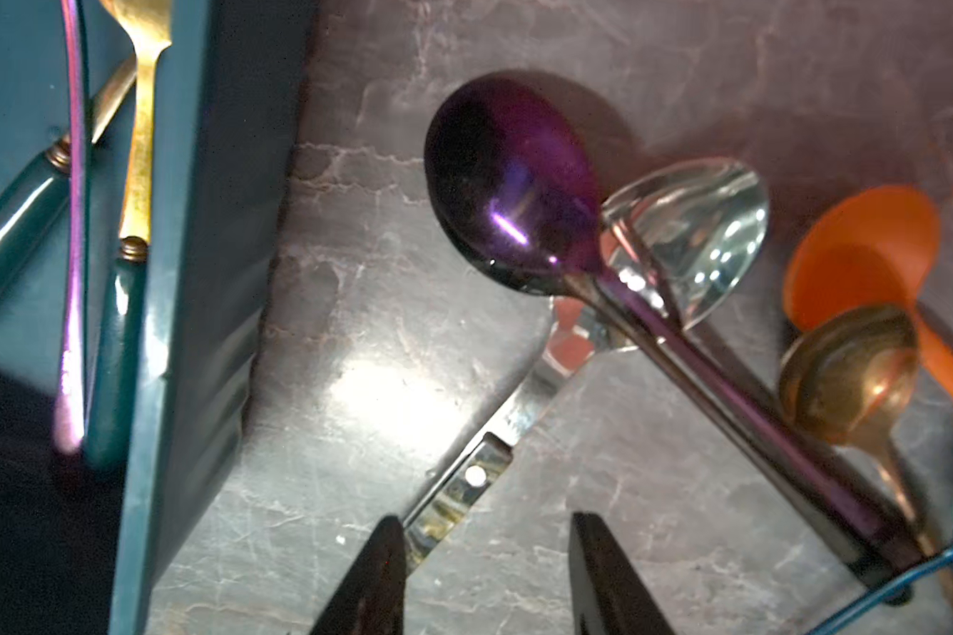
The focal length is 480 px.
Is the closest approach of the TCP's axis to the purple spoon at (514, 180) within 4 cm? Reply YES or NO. NO.
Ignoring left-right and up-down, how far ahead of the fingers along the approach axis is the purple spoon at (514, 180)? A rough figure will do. About 2 in.
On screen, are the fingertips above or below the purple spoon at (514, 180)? Below.
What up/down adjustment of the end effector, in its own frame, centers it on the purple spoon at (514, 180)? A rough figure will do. 2 in up.
